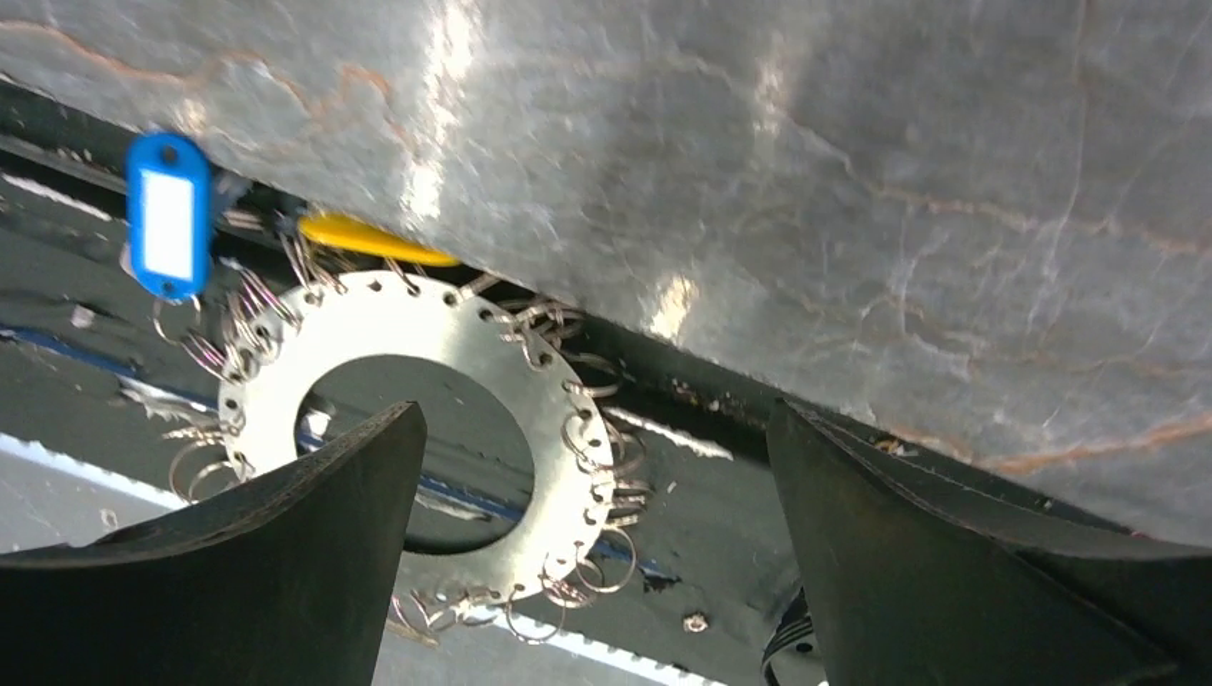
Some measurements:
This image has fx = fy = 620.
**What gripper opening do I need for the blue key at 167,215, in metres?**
0.025 metres

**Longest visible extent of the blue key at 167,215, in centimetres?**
Probably 4.9 centimetres.

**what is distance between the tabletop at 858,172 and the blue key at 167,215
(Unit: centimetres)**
Roughly 19.0 centimetres.

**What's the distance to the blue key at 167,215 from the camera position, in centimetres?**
I'd estimate 17.6 centimetres.

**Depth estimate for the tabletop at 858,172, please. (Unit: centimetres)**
Close to 15.3 centimetres.

